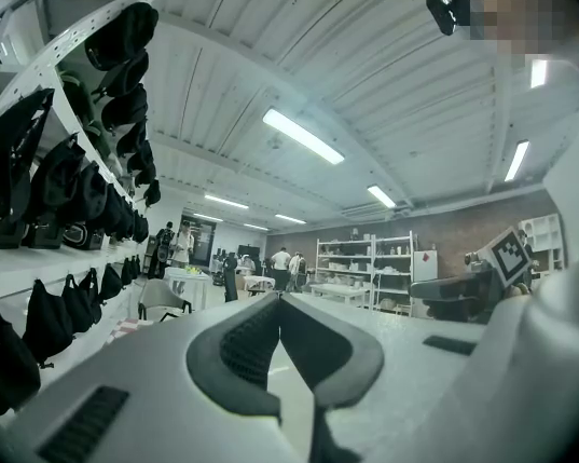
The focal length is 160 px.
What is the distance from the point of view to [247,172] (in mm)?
2972

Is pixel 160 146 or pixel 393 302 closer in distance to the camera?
pixel 160 146

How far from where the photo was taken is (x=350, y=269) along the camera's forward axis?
4.625 m

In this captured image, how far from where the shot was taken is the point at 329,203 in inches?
176.55

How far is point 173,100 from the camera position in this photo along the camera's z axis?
137.7 centimetres

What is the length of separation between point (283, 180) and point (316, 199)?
1.110 meters

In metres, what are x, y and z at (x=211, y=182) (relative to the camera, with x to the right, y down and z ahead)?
(-2.030, -1.258, 3.840)

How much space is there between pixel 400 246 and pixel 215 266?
18.039ft

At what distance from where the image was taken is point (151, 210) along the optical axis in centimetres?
383.2

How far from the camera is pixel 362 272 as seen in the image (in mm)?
4249

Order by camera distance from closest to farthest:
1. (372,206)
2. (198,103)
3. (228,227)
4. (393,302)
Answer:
(198,103)
(393,302)
(372,206)
(228,227)

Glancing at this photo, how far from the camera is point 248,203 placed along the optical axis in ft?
16.602

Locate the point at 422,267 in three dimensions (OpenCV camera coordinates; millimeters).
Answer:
(2972, 848, 3141)

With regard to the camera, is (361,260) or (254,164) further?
(361,260)

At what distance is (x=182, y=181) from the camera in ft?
12.527

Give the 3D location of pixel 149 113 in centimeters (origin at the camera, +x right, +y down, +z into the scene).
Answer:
(-202.4, -168.3, 149.6)

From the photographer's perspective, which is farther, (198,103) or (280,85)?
(198,103)

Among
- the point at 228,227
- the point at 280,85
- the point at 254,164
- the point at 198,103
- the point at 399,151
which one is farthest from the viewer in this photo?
the point at 228,227

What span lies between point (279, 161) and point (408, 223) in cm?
372.1

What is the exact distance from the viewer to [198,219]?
490.4 cm

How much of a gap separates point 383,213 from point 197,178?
16.540 ft

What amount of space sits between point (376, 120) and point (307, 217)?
4.094 metres

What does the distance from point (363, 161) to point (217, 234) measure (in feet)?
15.387
